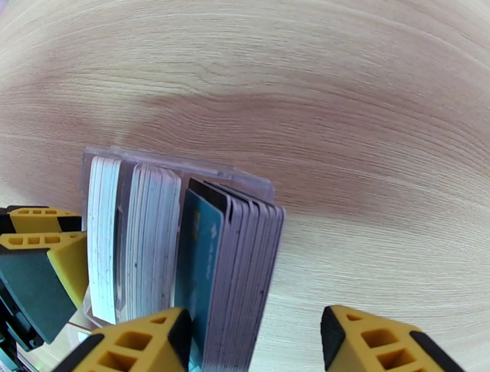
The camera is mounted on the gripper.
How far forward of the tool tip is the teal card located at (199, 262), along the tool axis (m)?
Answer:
0.007 meters
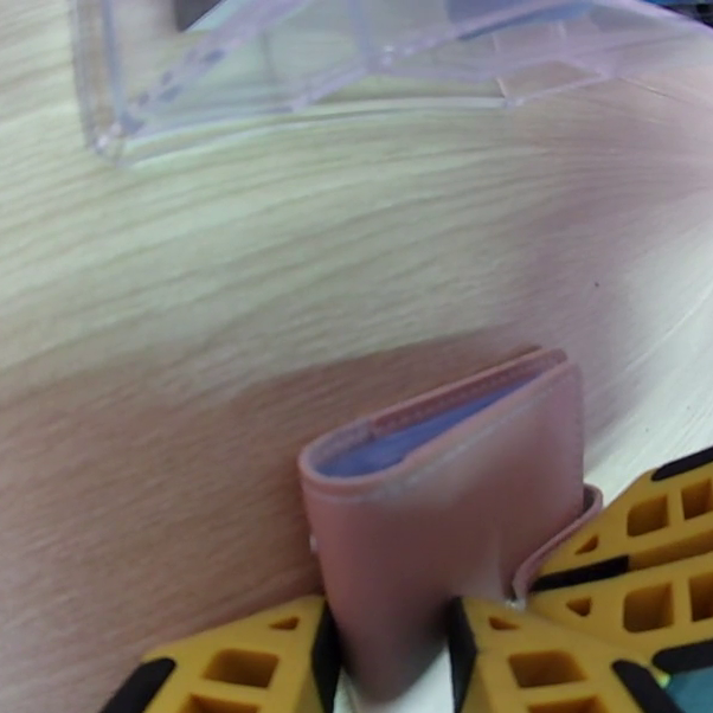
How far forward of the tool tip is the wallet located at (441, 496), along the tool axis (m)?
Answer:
0.006 meters
